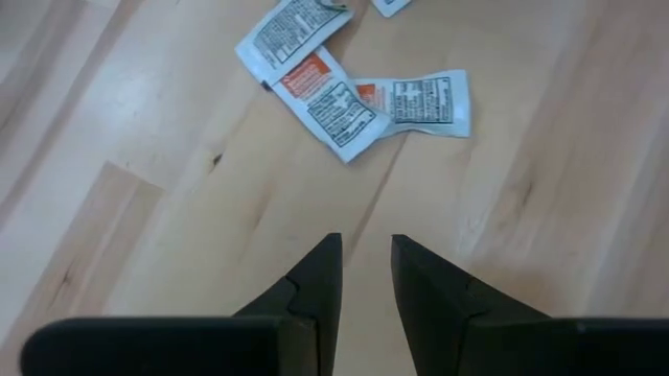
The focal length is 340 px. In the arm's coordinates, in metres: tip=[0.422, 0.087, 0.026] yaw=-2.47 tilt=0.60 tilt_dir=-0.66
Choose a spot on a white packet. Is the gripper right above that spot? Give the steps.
White packet: at (317, 90)
Where the gripper would land: (373, 250)
Gap right in the picture ≈ -0.024 m
Gap up in the picture ≈ 0.071 m
Picture right, in the arm's axes = (cos(yaw), sin(yaw)) = (cos(-2.47), sin(-2.47)) = (-0.783, -0.622)
Picture up, in the arm's axes = (-sin(yaw), cos(yaw)) = (0.622, -0.783)
Move = gap right × picture right + gap up × picture up = -0.024 × (-0.783, -0.622) + 0.071 × (0.622, -0.783) = (0.063, -0.041) m
New position = tip + move = (0.422, 0.087) + (0.063, -0.041) = (0.485, 0.046) m
Length of the move = √(0.063² + (-0.041)²) = 0.075 m
Lined up (within 0.02 m)? 0.075 ≥ 0.02, so no
